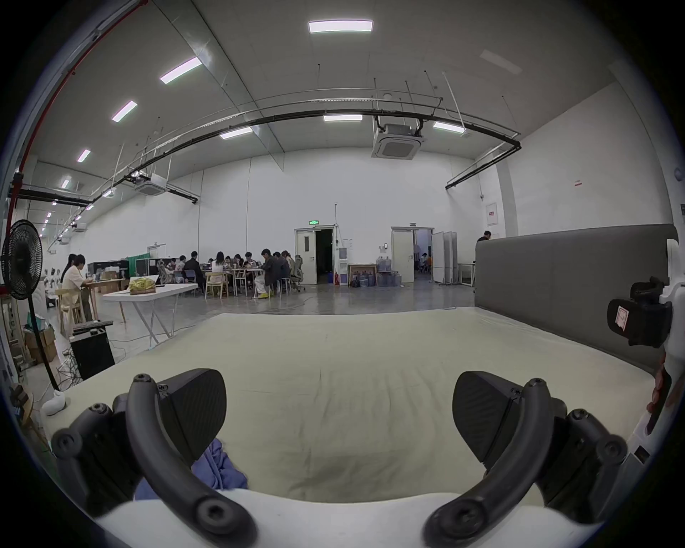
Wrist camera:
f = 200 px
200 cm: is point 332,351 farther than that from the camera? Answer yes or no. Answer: No.
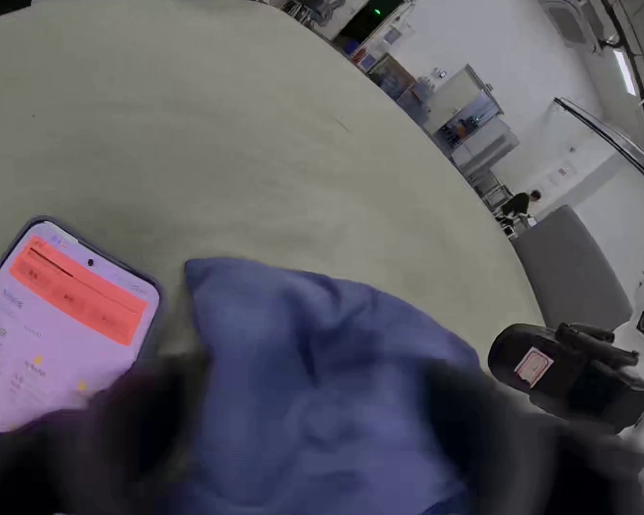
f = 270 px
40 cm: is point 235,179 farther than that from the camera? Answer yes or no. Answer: No.
